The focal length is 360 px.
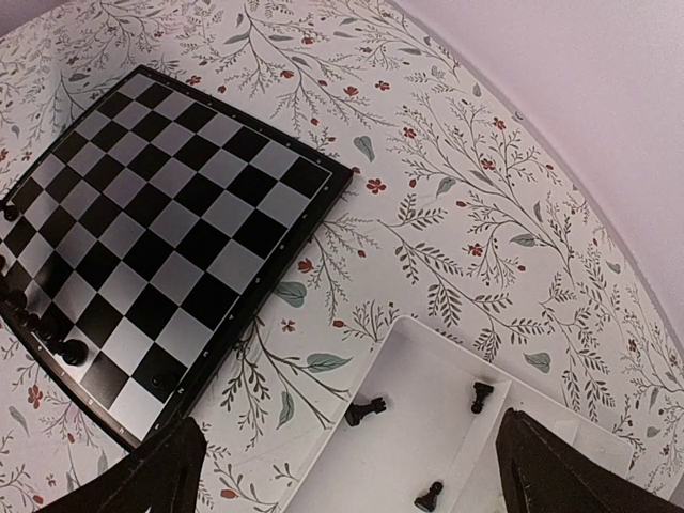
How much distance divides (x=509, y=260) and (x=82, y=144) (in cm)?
42.4

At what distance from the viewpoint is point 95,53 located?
35.4 cm

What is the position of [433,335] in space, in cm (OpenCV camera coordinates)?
(6.3, 5.7, 24.7)

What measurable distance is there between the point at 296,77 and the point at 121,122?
193mm

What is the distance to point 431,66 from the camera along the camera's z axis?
414 mm

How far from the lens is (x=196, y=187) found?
11.00 inches

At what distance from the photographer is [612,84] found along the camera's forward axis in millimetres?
298

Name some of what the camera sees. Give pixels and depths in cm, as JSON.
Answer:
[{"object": "board", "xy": [171, 224], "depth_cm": 26.4}, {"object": "white tray", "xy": [428, 438], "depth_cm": 24.3}]

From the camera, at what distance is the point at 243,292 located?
0.253m

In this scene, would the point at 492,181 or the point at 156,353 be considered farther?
the point at 492,181

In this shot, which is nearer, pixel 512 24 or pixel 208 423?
pixel 208 423

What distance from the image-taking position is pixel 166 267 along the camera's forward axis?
25.0cm

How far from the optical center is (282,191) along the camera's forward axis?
289mm

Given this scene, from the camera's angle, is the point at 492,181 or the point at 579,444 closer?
the point at 579,444

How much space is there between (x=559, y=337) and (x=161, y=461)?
331mm

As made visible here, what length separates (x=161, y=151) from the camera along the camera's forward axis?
289 mm

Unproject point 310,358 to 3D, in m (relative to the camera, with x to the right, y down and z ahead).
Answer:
(-0.024, 0.076, 0.258)

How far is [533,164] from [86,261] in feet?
1.502
